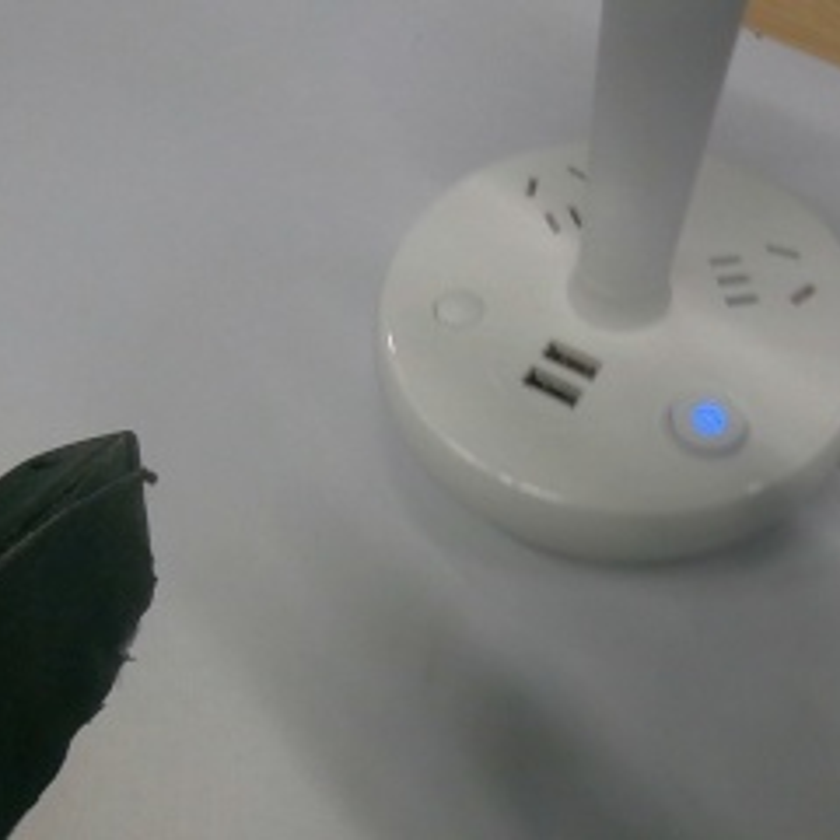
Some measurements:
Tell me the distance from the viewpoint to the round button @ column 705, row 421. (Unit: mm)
Around 161 mm.
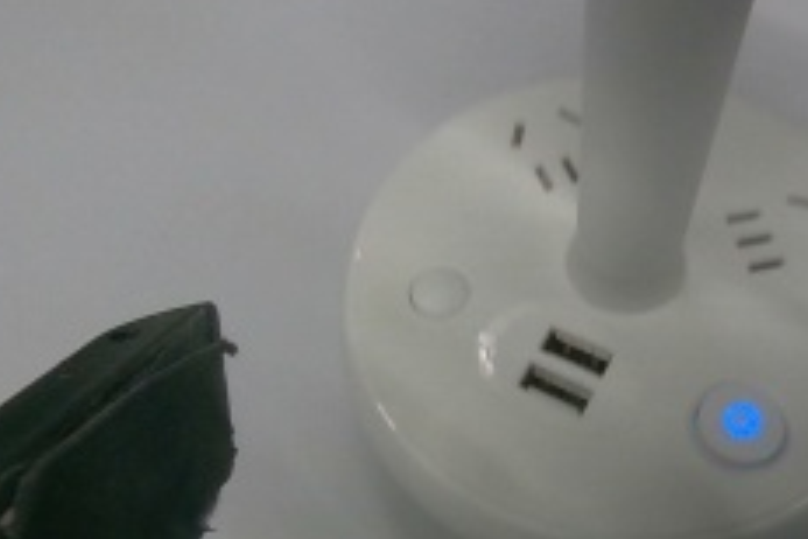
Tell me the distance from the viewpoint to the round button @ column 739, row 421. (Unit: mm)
Around 136 mm.
